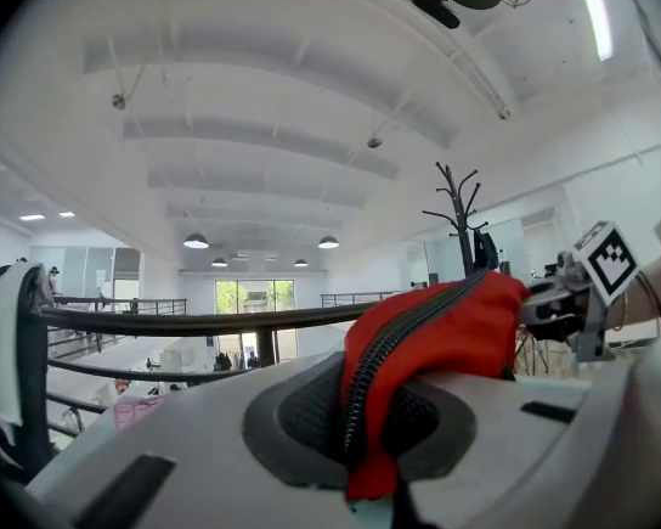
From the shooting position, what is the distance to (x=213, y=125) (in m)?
2.359

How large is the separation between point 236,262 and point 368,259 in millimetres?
4862

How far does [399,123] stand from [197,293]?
8.025m

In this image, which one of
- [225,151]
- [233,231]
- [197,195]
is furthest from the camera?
[233,231]

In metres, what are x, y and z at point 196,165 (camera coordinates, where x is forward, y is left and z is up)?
(3.139, 2.840, 2.003)

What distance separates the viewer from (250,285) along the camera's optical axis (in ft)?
23.238

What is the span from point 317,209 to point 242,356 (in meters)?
6.134

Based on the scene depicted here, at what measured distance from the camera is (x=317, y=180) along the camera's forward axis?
13.480ft

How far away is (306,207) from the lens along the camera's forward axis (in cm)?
505.7

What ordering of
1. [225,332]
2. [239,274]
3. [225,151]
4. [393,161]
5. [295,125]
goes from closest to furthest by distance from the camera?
1. [225,332]
2. [295,125]
3. [225,151]
4. [393,161]
5. [239,274]

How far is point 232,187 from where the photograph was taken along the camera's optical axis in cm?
391.8

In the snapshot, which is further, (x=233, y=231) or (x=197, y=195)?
(x=233, y=231)

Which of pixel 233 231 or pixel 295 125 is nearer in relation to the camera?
pixel 295 125

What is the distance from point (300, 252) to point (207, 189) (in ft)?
13.615

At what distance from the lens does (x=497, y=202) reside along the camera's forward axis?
2049mm

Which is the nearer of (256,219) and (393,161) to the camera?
(393,161)

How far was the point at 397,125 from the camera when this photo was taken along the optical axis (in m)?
2.277

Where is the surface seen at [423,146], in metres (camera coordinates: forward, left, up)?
(2.879, -1.750, 2.292)

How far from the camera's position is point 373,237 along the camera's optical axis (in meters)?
4.930

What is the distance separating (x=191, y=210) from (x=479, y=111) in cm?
684.9

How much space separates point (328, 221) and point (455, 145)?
4257 mm

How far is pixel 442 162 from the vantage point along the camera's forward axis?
2775 millimetres

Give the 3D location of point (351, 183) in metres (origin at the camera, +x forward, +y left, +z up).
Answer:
(4.214, -0.494, 1.993)
